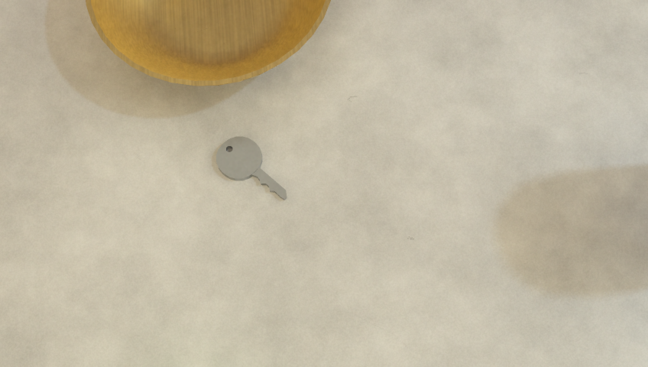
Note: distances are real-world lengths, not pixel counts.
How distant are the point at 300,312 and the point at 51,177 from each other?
0.166 m

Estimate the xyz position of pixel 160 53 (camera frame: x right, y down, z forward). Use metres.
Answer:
(-0.099, -0.079, 0.481)

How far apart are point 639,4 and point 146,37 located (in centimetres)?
31.0

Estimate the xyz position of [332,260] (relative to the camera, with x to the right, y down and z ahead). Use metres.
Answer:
(0.004, 0.043, 0.443)

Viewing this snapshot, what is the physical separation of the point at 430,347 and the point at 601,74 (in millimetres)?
200

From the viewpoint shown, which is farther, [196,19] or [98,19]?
[196,19]

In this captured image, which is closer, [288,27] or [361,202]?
[361,202]

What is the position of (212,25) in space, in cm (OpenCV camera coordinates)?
(-7.0, -9.8, 49.5)

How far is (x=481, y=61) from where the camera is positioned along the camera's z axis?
489 mm

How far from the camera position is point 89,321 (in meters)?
0.431

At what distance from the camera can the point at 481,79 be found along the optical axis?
1.589 feet

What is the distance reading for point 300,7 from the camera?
19.19 inches

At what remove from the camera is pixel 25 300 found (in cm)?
43.5

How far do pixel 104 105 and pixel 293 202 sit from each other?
13.0cm

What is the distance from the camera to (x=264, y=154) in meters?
0.467

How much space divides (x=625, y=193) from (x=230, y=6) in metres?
0.263

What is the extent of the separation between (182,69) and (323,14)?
90 millimetres

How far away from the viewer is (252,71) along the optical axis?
0.459 m

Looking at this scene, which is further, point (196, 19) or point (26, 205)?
point (196, 19)

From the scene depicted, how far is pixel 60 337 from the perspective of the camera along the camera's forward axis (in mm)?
428

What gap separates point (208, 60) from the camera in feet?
1.592
